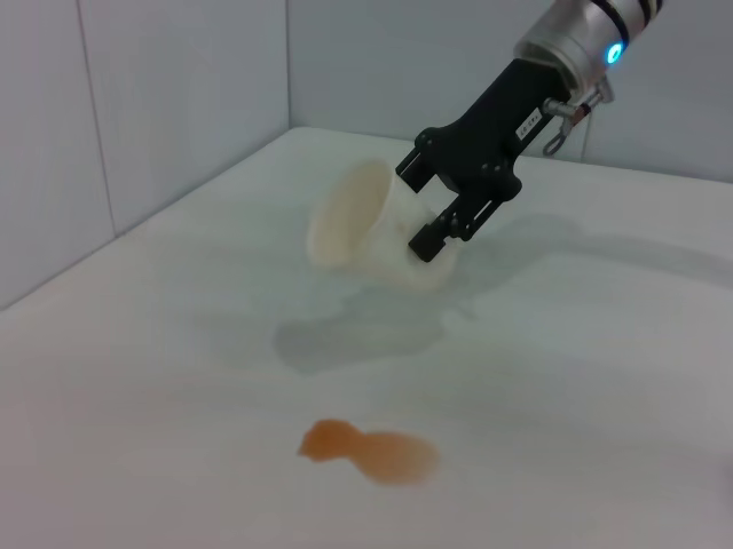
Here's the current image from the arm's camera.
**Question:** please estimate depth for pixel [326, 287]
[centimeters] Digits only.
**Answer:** 58.5

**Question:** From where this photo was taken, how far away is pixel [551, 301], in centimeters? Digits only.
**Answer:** 58.0

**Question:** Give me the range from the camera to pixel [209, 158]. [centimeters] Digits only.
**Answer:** 77.7

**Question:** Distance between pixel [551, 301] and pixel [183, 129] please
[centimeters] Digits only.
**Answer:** 40.5

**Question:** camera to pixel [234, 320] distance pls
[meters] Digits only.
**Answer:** 0.535

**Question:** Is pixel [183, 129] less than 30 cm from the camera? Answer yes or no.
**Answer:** No

